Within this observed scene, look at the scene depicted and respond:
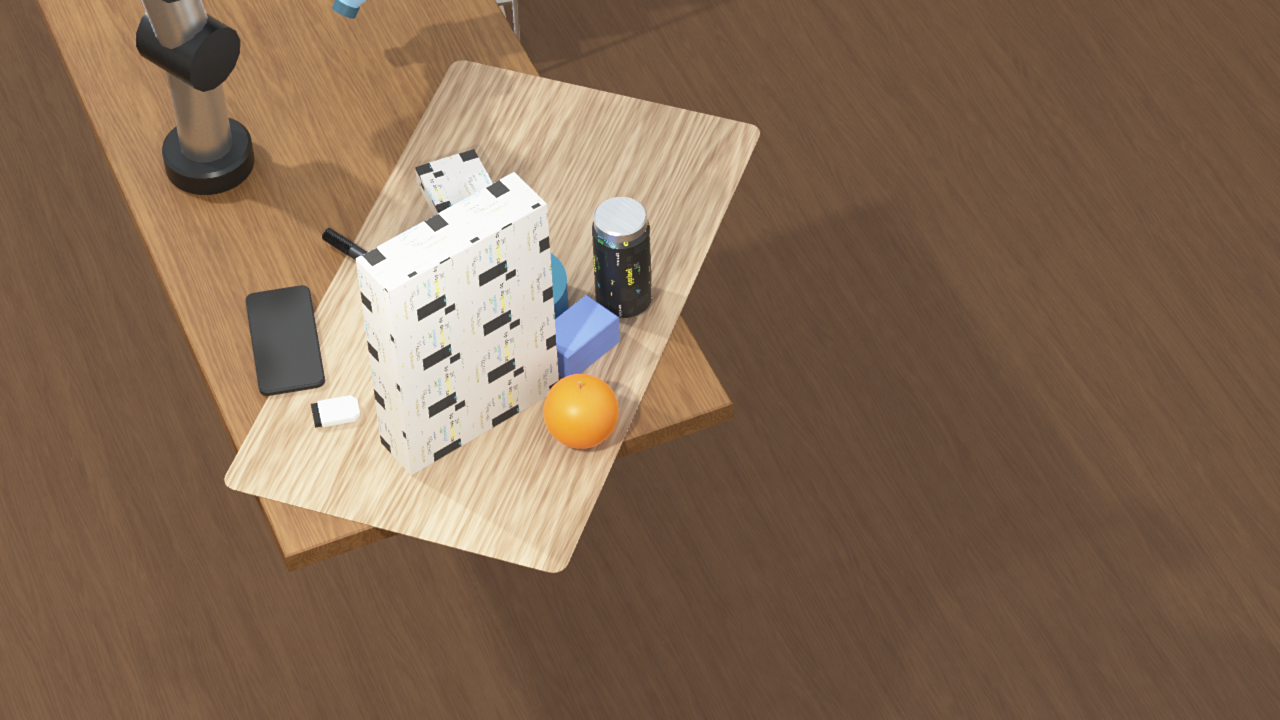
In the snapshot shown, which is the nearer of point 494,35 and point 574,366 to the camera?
point 574,366

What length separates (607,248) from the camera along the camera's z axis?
333.6 cm

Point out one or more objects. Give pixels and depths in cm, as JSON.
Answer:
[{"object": "box", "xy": [451, 180], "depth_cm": 353.0}, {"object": "jar", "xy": [622, 257], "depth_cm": 334.2}]

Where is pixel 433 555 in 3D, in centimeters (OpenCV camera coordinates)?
(-28.5, 27.0, 431.4)

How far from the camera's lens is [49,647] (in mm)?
4227

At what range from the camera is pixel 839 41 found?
4.970 m

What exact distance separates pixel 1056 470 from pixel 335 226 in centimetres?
130.1

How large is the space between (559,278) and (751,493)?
1.040m

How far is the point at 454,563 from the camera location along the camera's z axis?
169.44 inches

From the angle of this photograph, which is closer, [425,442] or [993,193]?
[425,442]

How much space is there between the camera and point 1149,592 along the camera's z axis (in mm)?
4243

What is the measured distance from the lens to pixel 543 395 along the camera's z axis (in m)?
3.346

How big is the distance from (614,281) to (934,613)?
104.8 cm

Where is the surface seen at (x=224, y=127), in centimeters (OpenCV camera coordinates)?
(-46.9, -26.2, 352.9)

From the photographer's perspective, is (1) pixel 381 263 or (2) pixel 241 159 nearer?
(1) pixel 381 263

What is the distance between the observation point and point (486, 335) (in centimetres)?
321.4

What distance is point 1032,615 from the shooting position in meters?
4.222

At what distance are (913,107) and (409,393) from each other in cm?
185.1
